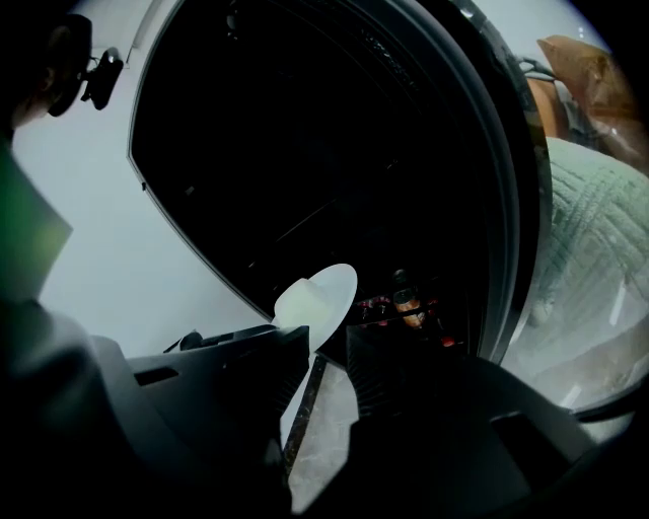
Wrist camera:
> Nearer to camera: the spot at pixel (216, 307), or the spot at pixel (315, 384)? Format: JSON
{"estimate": "spot at pixel (216, 307)"}
> Nearer to camera: the spot at pixel (185, 286), or the spot at pixel (236, 309)? Format: JSON
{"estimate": "spot at pixel (185, 286)"}
> What distance separates the spot at pixel (235, 316) from the camera in inches? Format: JSON
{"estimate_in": 20.2}
> how far away is the spot at pixel (341, 398) from the camera in this shot
I need it in inches. Format: JSON
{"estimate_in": 22.4}
> What's the length of the vector from the spot at pixel (236, 309) to the spot at pixel (235, 316) in inches? Format: JSON
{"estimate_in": 1.1}
> Can you estimate how far the spot at pixel (341, 398) is from the spot at pixel (216, 307) in inches? Format: JSON
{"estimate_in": 27.0}
